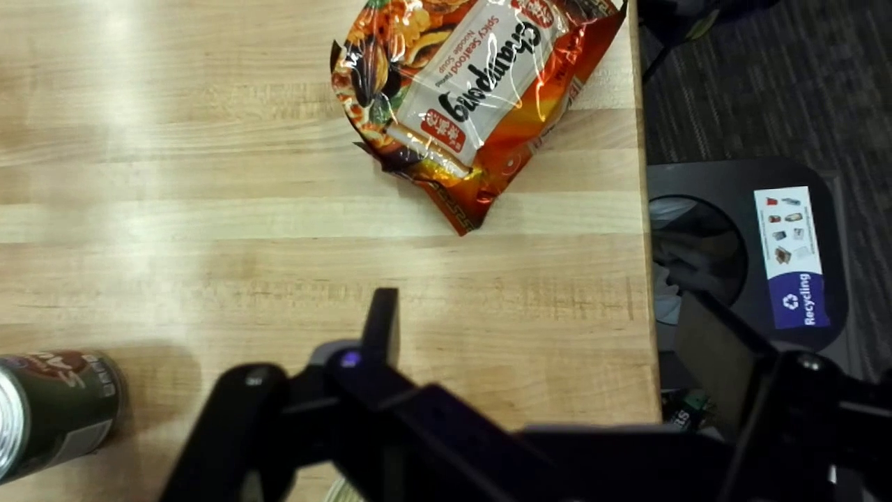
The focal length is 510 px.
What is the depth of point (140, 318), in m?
0.329
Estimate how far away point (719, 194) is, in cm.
77.8
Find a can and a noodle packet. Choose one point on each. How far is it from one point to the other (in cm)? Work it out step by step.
Can: at (58, 404), depth ≈ 26.9 cm
Noodle packet: at (474, 84), depth ≈ 28.8 cm
Offset across the image ≈ 28.0 cm
Depth offset = 28.8 − 26.9 = 1.9 cm
Distance = √(offset across the image² + depth offset²) = √(28.0² + 1.9²) = 28.1 cm
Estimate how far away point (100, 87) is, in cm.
34.9
